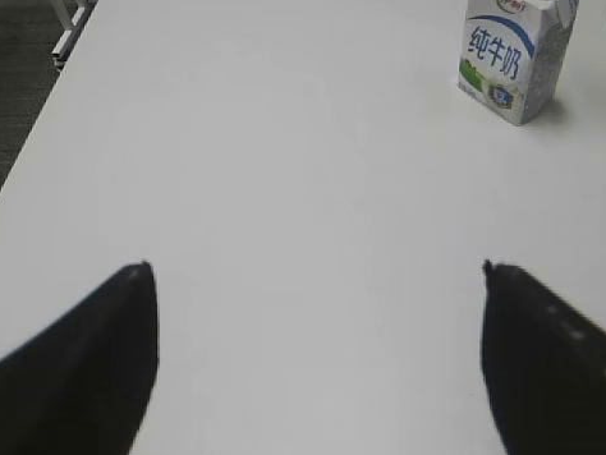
do i go right to grab the carton at 520,17? Answer yes or no.
Answer: yes
Along the line the hand is pointing, how far ahead of the fingertips does the carton at 520,17 lie? Give it in inches.
Answer: 11.9 inches
